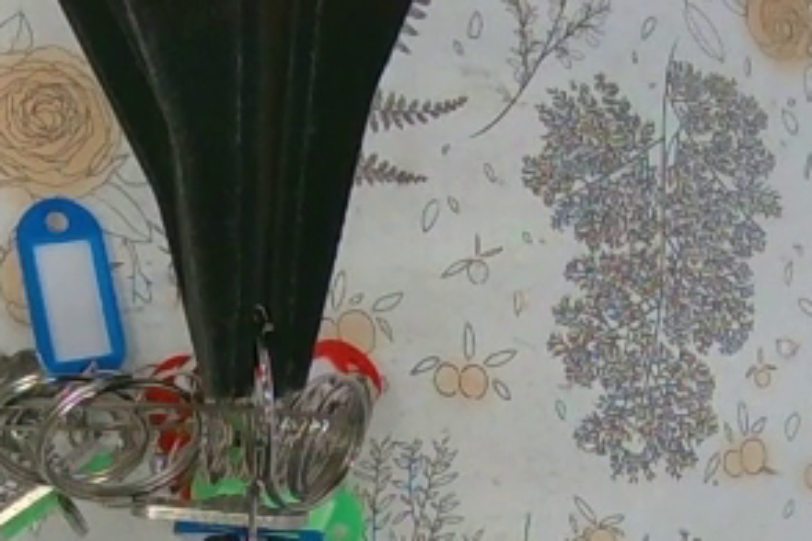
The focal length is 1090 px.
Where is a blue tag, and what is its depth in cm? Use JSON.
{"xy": [70, 282], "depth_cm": 26.9}
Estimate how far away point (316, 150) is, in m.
0.12
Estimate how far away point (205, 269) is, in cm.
12.3
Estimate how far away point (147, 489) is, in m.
0.15
